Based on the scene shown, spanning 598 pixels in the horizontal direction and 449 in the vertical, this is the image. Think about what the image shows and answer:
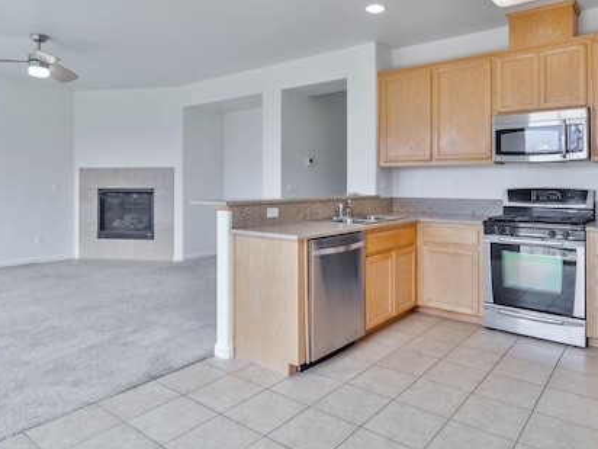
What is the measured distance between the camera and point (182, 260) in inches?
274

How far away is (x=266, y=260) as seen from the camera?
2993 millimetres

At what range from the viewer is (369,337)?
3487 millimetres

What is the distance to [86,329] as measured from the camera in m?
3.95

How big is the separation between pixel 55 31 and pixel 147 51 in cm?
90

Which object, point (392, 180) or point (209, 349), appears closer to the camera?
point (209, 349)

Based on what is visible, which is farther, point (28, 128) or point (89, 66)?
point (28, 128)

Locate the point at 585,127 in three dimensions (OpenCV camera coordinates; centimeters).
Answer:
(220, -74, 305)

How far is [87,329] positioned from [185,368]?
4.28 ft

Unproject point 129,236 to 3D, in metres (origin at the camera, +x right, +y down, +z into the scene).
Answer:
(-2.62, 0.15, 7.32)

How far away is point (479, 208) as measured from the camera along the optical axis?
410cm

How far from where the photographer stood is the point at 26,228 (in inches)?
277

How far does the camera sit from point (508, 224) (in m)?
3.30

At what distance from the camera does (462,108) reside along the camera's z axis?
3.81 meters

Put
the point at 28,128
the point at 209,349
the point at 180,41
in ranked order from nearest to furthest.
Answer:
the point at 209,349
the point at 180,41
the point at 28,128

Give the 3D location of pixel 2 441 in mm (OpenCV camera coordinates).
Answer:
(-1384, 1012, 2354)

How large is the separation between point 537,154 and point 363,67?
2.04 metres

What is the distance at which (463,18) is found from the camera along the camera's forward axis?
3617 millimetres

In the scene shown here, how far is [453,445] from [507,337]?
159 centimetres

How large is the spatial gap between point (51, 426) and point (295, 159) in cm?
383

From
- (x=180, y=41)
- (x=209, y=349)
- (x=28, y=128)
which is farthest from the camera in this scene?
(x=28, y=128)

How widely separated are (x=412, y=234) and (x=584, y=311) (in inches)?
57.7

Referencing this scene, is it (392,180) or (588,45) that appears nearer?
(588,45)
